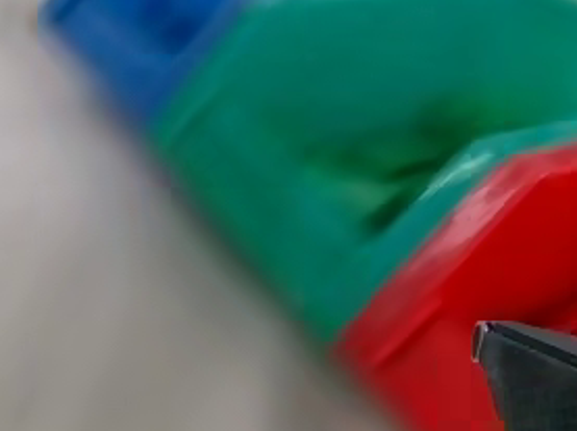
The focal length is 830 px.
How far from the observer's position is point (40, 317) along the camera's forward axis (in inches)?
9.94

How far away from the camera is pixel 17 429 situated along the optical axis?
214 millimetres

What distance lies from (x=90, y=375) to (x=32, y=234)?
76 mm

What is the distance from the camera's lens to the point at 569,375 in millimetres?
88

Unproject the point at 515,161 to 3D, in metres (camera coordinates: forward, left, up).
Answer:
(0.224, -0.057, 0.013)

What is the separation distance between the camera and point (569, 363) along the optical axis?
0.089m

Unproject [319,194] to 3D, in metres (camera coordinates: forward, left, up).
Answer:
(0.254, -0.009, 0.006)

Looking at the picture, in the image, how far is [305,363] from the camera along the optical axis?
25.2 centimetres

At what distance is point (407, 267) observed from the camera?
0.226 meters

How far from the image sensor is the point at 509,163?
0.224 meters

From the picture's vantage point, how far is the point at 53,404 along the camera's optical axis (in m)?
0.223

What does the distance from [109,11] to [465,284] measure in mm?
237

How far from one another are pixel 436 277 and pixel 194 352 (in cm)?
7.7

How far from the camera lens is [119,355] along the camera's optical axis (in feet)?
0.802

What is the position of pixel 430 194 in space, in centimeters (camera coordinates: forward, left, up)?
(23.0, -3.7, 0.5)
